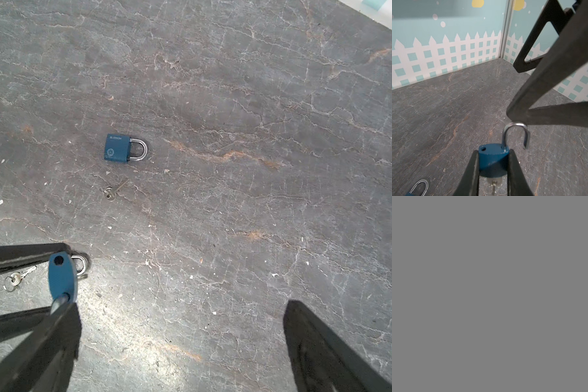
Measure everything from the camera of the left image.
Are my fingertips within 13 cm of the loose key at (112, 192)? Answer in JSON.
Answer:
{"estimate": false}
